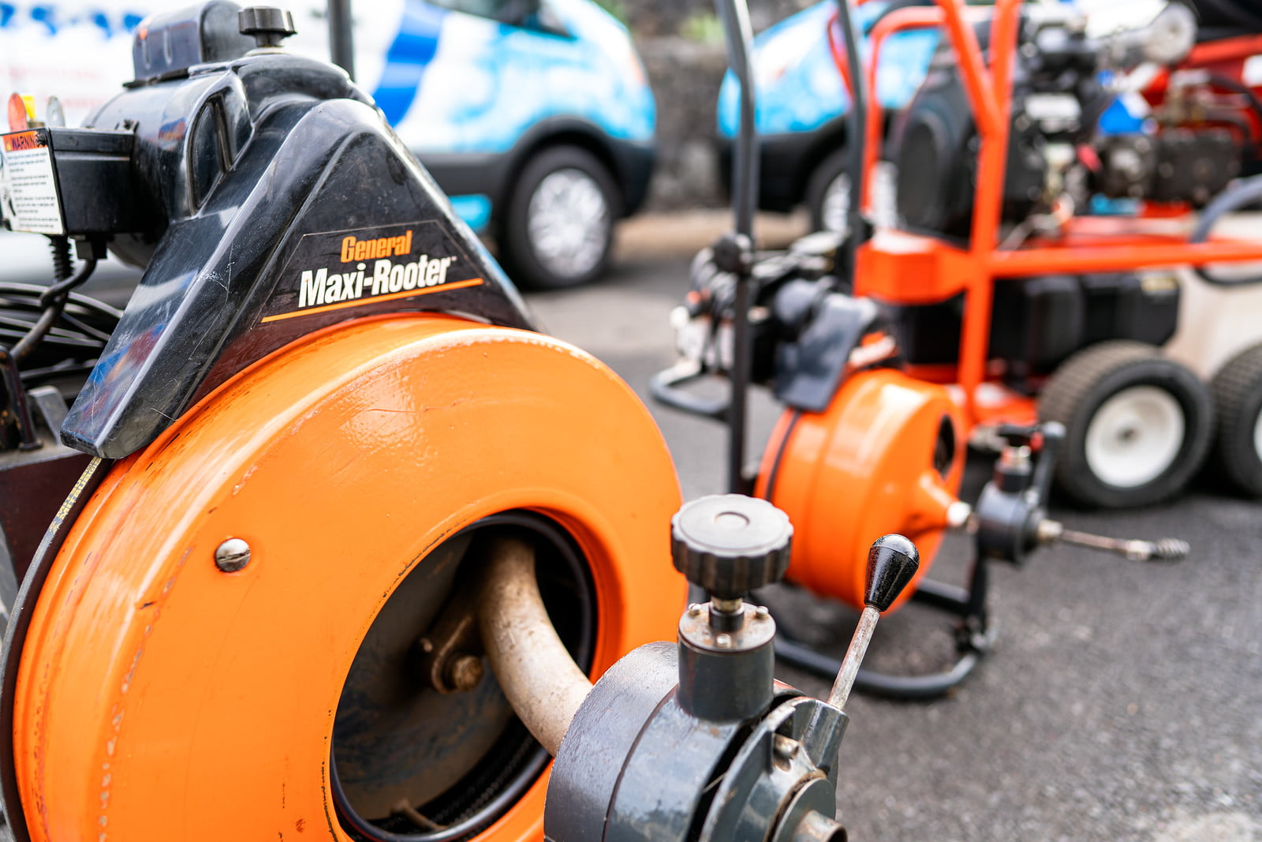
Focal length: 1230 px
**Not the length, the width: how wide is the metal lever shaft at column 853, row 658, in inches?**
~0.5 inches

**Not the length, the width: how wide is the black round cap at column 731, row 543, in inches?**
~2.7 inches

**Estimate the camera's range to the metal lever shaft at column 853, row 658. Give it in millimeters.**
~812 millimeters

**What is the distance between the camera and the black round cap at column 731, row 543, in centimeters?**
~71.4 centimeters

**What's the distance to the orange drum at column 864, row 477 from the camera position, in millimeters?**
~1399 millimeters

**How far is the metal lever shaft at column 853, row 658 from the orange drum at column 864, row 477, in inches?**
~23.9 inches

